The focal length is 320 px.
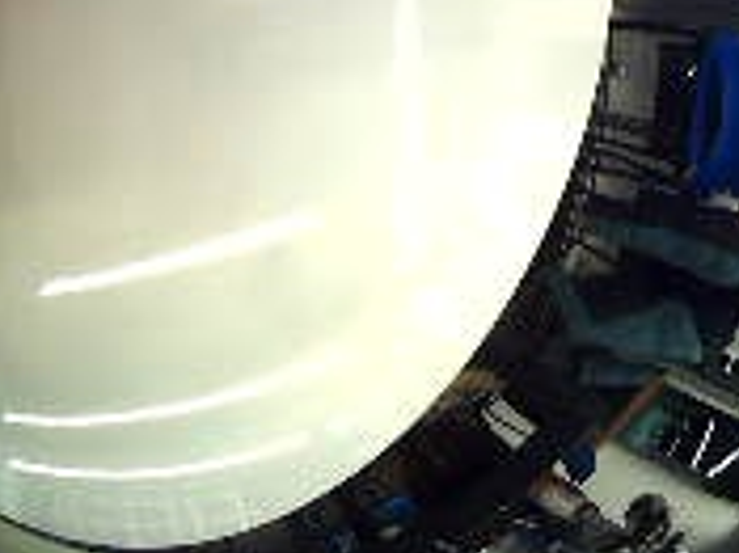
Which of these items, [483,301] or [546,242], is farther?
[546,242]

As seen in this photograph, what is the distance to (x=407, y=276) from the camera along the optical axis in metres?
0.098

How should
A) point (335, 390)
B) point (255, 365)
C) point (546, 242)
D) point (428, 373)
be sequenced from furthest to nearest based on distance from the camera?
point (546, 242) → point (428, 373) → point (335, 390) → point (255, 365)

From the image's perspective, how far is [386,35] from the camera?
0.165 ft

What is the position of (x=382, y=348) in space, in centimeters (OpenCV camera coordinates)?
(0.4, 2.5, 11.4)

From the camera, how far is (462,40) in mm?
59

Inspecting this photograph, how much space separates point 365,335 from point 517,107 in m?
0.086

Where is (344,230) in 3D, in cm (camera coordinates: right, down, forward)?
(-0.6, -1.1, 7.6)

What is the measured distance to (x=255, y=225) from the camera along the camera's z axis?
0.210 ft

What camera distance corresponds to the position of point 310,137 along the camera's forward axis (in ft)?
0.188

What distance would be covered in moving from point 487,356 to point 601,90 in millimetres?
1317

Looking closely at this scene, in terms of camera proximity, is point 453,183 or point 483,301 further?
point 483,301

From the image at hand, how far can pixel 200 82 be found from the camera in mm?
42

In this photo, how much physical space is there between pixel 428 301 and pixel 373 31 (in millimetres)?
87

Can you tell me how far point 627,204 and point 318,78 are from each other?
4.119 feet

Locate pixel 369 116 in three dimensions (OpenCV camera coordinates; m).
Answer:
(0.000, -0.033, 0.060)

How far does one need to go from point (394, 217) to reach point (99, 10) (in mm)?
78

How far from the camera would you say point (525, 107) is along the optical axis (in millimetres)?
84

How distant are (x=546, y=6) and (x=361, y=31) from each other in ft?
0.236

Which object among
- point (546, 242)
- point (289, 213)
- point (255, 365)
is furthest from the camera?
point (546, 242)

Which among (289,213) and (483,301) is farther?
(483,301)

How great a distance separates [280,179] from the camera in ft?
0.198

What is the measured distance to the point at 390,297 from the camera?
100 mm
